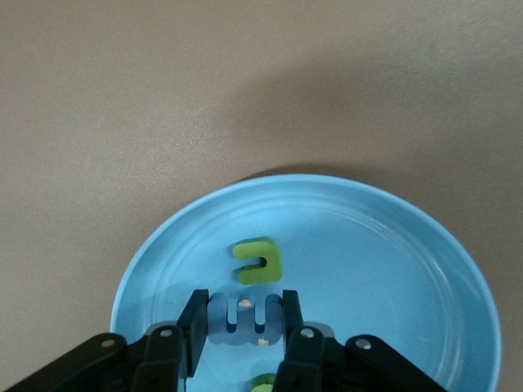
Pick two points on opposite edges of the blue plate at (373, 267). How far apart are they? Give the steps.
Real size ~ 16.9 cm
Edge pixels: (142, 245), (492, 299)
Apparent size = sqrt((492 - 142)**2 + (299 - 245)**2) = 354 px
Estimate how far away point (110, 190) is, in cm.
18.0
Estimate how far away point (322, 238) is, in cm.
17.2
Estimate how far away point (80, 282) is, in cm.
19.4
